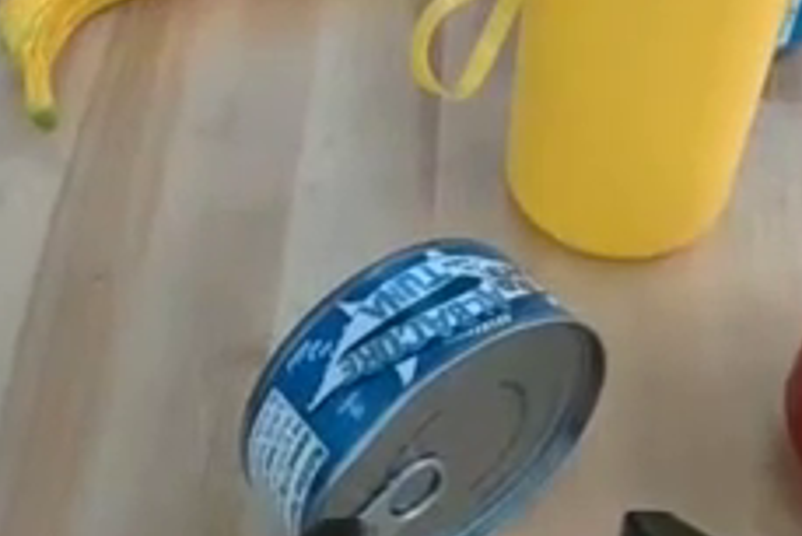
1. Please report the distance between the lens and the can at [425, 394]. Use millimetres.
232
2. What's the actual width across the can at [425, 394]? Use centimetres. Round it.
7
